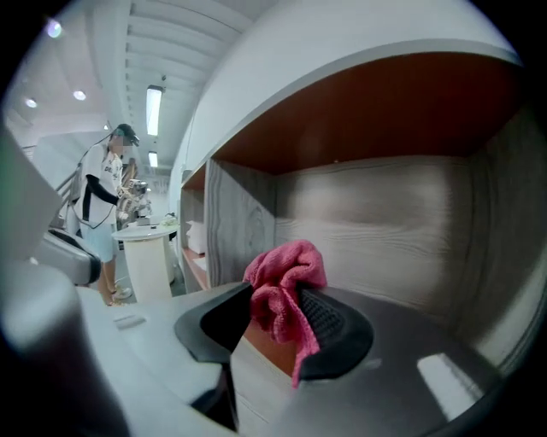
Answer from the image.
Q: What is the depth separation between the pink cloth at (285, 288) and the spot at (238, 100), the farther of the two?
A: By about 303mm.
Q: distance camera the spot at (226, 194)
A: Depth: 180mm.
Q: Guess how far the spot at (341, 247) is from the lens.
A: Depth: 167mm.
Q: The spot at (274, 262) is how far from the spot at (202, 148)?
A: approx 857mm
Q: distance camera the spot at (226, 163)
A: I'd say 175mm.
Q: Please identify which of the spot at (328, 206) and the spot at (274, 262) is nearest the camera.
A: The spot at (274, 262), by the look of it.
